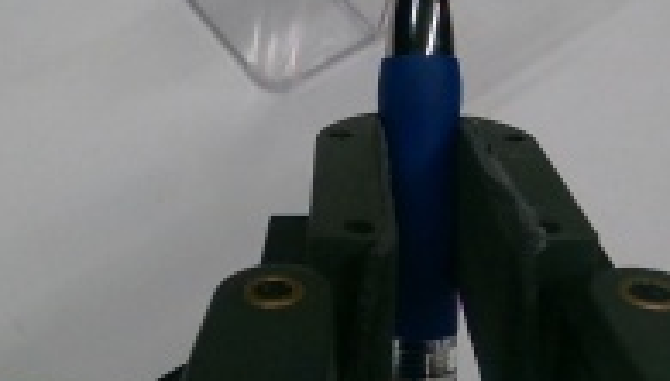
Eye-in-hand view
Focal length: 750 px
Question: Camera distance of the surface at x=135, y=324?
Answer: 18.9 cm

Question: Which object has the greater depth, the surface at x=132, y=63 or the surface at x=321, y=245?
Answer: the surface at x=132, y=63

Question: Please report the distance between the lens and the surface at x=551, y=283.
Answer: 7.8 cm

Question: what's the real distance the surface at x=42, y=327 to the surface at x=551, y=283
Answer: 14.4 cm

